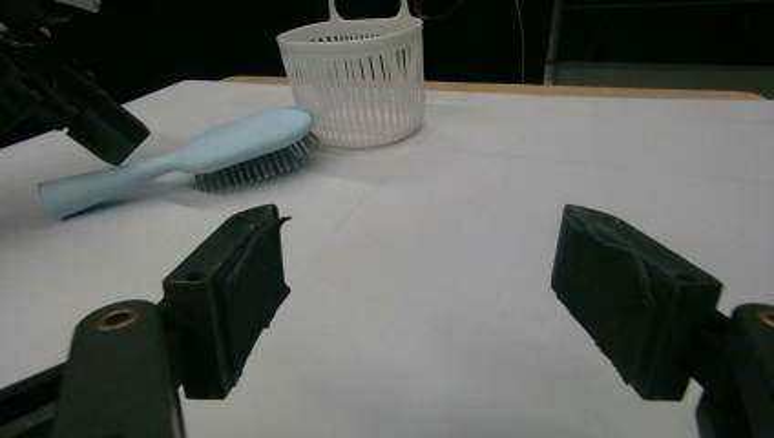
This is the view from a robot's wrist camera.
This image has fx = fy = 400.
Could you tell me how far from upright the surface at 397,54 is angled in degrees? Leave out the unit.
9

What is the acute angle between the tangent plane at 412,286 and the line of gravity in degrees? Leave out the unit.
90

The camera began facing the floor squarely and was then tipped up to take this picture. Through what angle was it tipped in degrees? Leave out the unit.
56

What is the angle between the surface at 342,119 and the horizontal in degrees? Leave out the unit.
85

